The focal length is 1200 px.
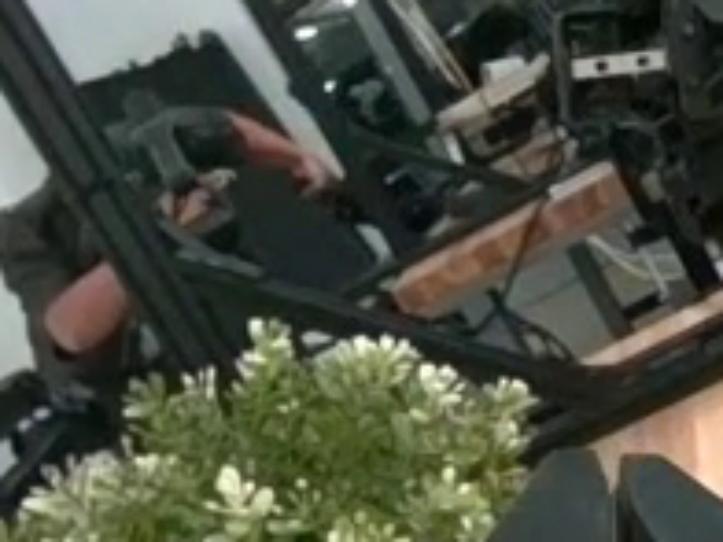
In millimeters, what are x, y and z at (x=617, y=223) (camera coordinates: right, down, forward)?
(383, -71, 1754)

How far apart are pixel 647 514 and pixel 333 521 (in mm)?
246

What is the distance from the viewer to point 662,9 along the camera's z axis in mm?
603

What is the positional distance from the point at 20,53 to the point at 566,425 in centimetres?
41.8

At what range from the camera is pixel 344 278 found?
207.0 centimetres

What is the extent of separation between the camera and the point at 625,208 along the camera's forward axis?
174.7 cm

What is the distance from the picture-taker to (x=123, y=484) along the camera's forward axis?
0.348 metres

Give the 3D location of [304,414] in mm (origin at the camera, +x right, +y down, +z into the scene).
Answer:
(-15, 40, 342)

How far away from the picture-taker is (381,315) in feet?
2.592

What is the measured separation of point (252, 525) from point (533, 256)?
150.0cm

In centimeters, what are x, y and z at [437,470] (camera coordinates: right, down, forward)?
(2.1, 5.4, 32.4)

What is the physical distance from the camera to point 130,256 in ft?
2.620

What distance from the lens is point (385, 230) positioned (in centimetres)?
209.4

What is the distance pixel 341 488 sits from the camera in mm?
333

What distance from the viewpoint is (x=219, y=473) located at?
338mm
